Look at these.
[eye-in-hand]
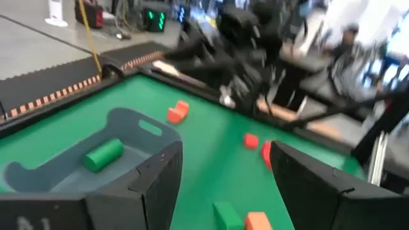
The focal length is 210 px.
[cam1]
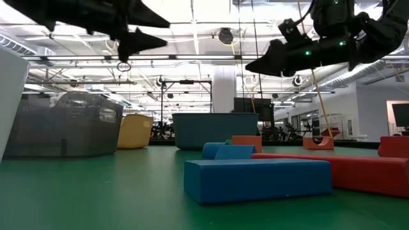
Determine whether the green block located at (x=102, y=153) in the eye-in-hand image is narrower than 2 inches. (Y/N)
Y.

